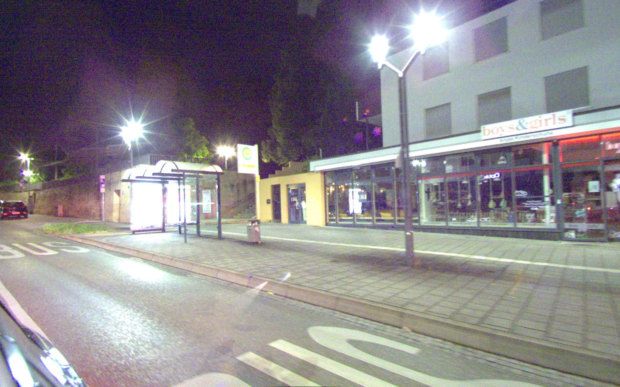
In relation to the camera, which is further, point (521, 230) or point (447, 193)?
point (447, 193)

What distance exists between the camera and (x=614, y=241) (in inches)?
342

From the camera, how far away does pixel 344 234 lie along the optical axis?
41.4 feet

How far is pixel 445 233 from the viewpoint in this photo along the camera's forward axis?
12013mm

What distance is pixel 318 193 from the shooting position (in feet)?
54.3

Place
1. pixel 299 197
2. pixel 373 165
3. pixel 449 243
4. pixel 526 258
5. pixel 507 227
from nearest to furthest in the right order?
1. pixel 526 258
2. pixel 449 243
3. pixel 507 227
4. pixel 373 165
5. pixel 299 197

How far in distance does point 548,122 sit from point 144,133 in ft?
149

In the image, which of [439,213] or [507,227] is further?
[439,213]

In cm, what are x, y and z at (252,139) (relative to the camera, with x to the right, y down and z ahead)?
(-1061, -1042, 6487)

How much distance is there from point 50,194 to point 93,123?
2540cm

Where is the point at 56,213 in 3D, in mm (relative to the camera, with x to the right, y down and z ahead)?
(-22084, 1808, 28637)

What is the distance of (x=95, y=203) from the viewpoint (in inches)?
969

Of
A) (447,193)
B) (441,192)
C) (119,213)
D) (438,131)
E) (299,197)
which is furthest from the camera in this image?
(119,213)

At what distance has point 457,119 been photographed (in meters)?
15.1

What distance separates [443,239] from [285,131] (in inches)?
861

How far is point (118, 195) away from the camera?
22455 mm

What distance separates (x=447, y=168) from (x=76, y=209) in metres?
28.7

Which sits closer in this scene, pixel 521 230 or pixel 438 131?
pixel 521 230

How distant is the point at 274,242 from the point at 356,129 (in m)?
15.4

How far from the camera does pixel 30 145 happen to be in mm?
55131

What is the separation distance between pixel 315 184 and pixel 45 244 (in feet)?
37.1

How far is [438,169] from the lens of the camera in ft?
45.1

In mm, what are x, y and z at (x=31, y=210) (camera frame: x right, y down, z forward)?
(-28753, 1839, 33798)
